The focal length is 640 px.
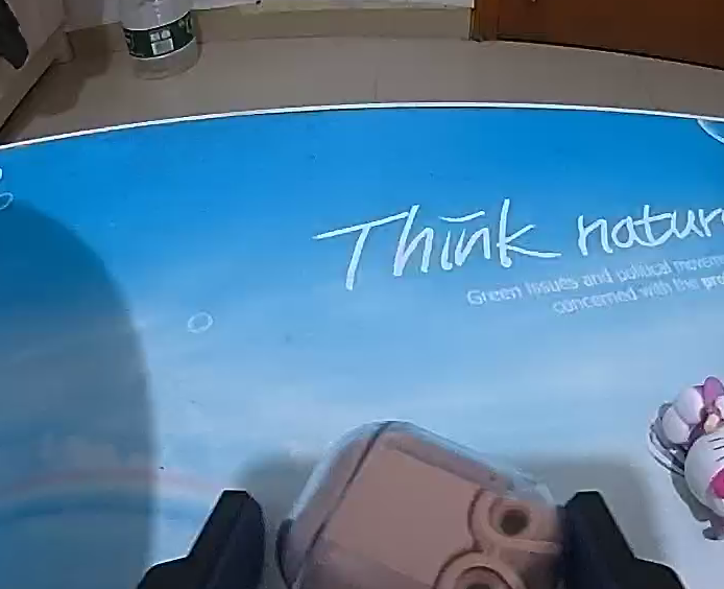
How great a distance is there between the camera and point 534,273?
0.175 m

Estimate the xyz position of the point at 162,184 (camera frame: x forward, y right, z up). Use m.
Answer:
(0.208, -0.068, 0.038)

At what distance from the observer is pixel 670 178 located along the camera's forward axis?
8.07 inches

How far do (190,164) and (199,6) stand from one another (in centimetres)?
139.3

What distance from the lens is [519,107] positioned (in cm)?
23.4

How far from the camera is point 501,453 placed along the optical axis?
13.8 cm

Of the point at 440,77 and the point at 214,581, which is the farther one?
the point at 440,77

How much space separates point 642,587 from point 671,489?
0.059 metres

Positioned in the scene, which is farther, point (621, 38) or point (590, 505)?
point (621, 38)

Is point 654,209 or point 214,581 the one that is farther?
point 654,209

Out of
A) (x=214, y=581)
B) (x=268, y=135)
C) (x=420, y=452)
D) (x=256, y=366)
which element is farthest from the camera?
(x=268, y=135)

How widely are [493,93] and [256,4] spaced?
23.79 inches

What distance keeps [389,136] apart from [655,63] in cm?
144.3

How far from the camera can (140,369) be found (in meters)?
0.157

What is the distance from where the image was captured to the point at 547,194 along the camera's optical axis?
0.199 m

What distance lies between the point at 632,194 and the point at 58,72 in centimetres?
158.9

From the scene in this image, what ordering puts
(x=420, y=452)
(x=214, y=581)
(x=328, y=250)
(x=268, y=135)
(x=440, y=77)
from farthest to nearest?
(x=440, y=77) > (x=268, y=135) > (x=328, y=250) > (x=420, y=452) > (x=214, y=581)

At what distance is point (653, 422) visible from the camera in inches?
5.55

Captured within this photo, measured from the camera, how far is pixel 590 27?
1.360 metres

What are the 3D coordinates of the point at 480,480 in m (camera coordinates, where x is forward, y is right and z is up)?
(0.106, 0.020, -0.032)

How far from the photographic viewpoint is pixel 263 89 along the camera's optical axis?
1298 millimetres

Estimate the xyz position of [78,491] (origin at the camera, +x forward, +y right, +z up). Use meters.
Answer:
(0.134, -0.066, -0.044)

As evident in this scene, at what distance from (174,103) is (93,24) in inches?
16.92
